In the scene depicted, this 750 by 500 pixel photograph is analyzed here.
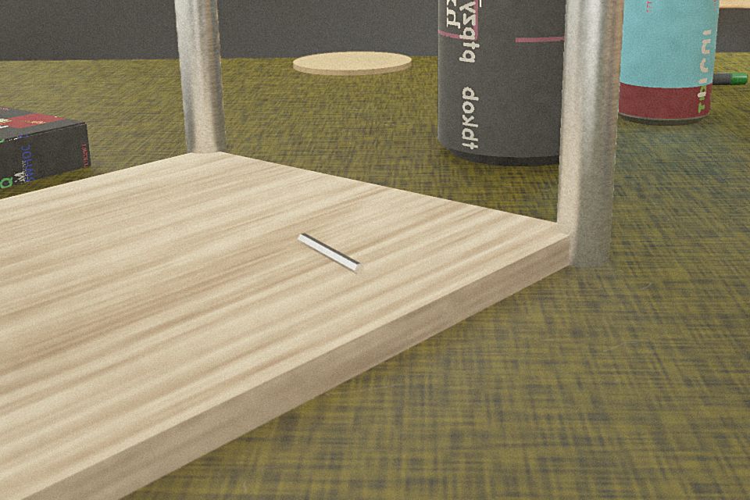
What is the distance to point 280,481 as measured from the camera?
0.764ft

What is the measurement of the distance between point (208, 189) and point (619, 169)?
0.643 ft

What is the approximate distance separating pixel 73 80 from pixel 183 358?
0.541 m

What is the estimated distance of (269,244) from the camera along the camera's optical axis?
1.171ft

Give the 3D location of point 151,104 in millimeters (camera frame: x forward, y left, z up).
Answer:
(667, 145, 95)

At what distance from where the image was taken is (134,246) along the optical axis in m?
0.358

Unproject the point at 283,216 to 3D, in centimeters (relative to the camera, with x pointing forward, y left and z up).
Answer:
(38.9, 3.5, 1.3)

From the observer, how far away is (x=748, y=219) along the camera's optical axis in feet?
1.350

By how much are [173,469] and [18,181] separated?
28.6 cm

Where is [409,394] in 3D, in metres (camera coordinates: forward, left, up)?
(0.272, -0.009, -0.038)

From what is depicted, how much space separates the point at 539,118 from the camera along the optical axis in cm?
48.4

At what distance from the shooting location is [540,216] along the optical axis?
420mm

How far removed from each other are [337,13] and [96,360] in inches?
117.05

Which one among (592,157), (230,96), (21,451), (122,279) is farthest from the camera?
(230,96)

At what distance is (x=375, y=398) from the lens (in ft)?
0.889

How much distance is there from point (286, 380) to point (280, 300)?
1.95 inches

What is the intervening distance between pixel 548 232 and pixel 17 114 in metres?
0.303

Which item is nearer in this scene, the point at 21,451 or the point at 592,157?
the point at 21,451

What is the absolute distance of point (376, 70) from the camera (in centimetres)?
76.2

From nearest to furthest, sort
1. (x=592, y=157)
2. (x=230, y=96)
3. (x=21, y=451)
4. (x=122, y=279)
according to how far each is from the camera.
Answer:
(x=21, y=451) < (x=122, y=279) < (x=592, y=157) < (x=230, y=96)

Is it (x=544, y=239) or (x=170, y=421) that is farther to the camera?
(x=544, y=239)

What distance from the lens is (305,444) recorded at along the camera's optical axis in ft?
0.815

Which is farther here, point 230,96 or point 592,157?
point 230,96
